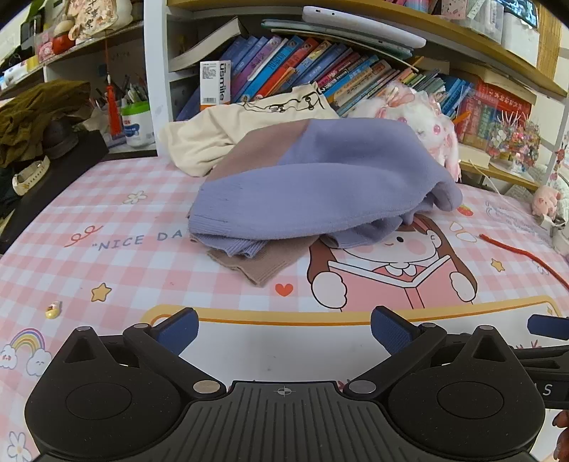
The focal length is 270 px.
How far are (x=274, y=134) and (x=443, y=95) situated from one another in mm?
417

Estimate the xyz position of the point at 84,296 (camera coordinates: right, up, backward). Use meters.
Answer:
(-0.208, -0.053, -0.213)

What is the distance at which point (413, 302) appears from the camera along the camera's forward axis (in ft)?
0.77

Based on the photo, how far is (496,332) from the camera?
0.252 ft

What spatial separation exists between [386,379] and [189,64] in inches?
21.44

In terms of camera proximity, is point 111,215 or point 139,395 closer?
point 139,395

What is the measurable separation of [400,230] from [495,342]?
265mm

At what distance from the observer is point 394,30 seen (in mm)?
295

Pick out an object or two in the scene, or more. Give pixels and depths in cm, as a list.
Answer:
- pink checked desk mat (107, 226): 29.9 cm
- cream garment (213, 138): 42.2 cm

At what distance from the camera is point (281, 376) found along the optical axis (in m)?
0.18

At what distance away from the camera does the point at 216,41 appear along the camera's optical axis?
0.37 m

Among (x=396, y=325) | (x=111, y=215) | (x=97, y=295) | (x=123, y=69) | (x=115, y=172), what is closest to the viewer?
(x=396, y=325)

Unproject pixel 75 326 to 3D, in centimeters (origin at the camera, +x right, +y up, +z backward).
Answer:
(-20.0, -7.7, -18.6)

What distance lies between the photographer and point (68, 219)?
1.022 feet

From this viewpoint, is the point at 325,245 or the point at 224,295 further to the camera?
the point at 325,245

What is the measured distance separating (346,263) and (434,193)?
0.15 metres

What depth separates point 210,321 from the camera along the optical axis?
212 mm

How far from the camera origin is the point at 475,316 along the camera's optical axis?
0.22 metres
